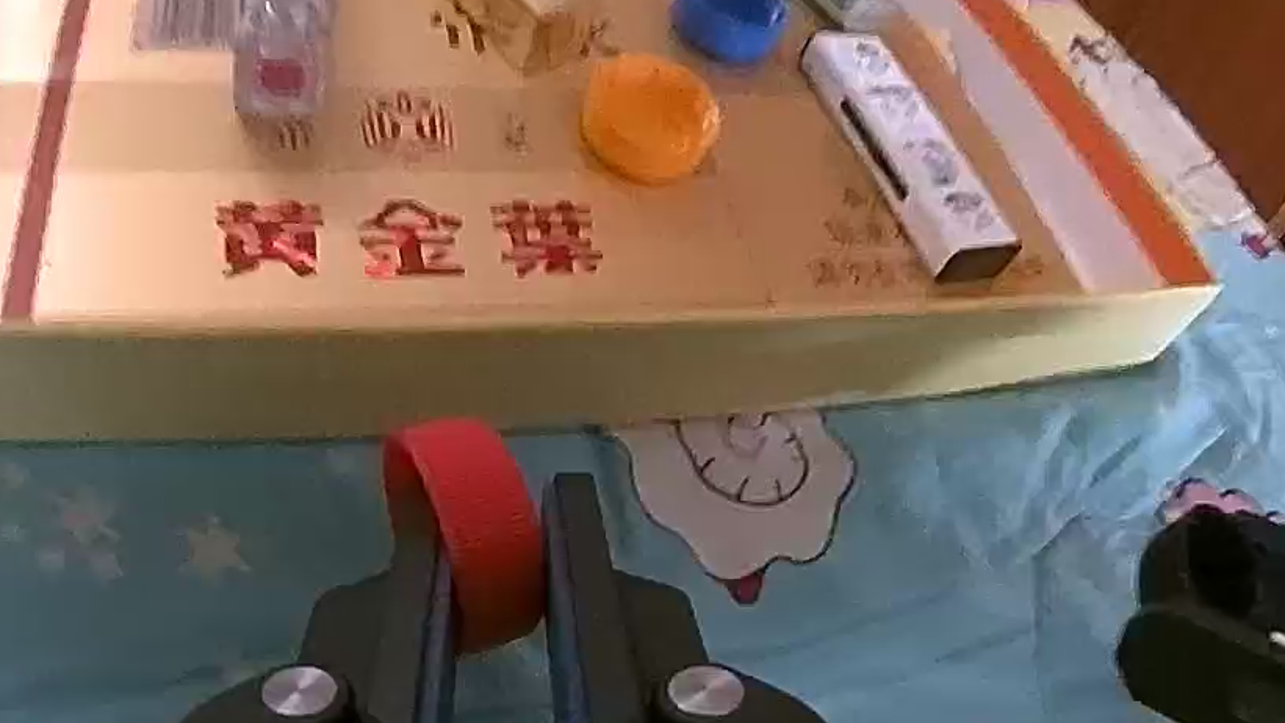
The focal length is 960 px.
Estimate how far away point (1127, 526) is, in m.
0.173
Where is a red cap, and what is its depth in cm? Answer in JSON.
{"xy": [465, 528], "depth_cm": 10.4}
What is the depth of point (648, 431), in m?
0.168
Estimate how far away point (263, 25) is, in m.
0.188
